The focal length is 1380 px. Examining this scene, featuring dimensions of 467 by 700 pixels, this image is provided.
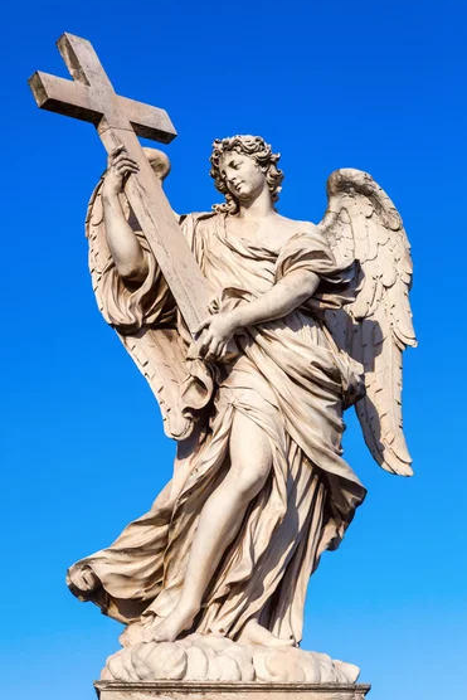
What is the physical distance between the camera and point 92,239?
28.5ft

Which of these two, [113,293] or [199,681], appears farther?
[113,293]

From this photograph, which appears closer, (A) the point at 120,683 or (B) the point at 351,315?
(A) the point at 120,683

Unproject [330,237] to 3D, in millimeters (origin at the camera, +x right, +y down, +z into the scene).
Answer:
(654, -761, 9341)

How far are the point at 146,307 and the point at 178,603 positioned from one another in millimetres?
1882

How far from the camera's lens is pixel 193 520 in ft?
26.0

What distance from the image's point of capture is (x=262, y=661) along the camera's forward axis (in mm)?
7388

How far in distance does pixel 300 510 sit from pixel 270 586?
1.56 feet

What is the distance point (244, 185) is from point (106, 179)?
2.79 feet

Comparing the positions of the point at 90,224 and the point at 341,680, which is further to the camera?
the point at 90,224

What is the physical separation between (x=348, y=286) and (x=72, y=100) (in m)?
2.04

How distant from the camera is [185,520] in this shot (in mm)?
7907

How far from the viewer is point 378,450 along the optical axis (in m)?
8.89

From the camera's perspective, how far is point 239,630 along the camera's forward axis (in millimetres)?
7704

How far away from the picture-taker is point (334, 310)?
880cm

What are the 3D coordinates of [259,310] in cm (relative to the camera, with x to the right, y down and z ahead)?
(15, -23, 796)

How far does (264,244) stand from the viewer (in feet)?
27.6

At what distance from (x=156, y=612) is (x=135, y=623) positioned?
23 cm

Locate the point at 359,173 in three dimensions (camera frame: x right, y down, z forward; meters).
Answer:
(0.86, -1.20, 9.40)

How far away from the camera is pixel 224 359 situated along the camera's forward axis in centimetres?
798

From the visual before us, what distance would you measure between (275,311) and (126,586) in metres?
1.80
